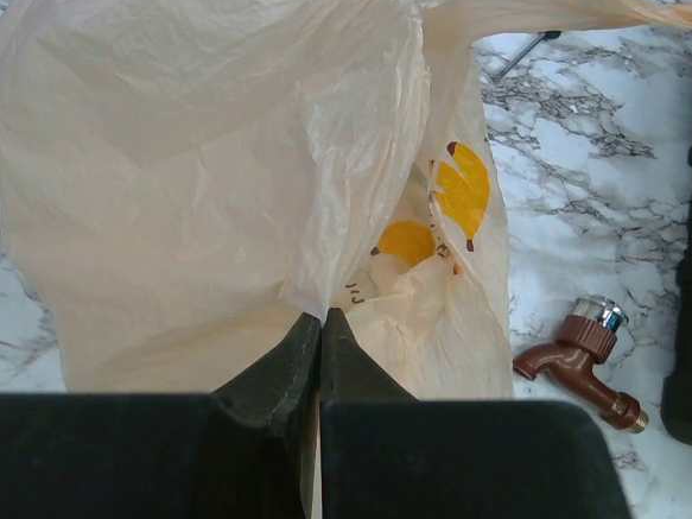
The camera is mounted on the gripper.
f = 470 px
How far back is the point at column 412, row 211 relative to the point at column 319, row 239, as seen by the camera, in cm? Roughly 14.8 cm.
How far away from the viewer does the point at column 196, row 130 sit, in cm? Roughly 24.1 cm.
What is the direct line distance between the point at column 197, row 124 and the point at column 319, row 239, in cm? Roughly 12.1 cm.
What distance separates the point at column 197, row 251 from the camera, in cm? Roughly 22.7 cm.
Work out how far the point at column 113, row 374 is from the point at column 100, row 58. I need it in cm. Roughly 16.3 cm.
Estimate the camera's range to the point at column 197, row 124. I need it in cm. Roughly 24.0 cm.
How far would I have to move to get from the point at column 196, row 130 to the point at column 197, row 251 in a straight line, in cm? Roughly 6.5 cm.
depth of the point at column 113, row 374
I need it in cm. Roughly 23.4 cm.
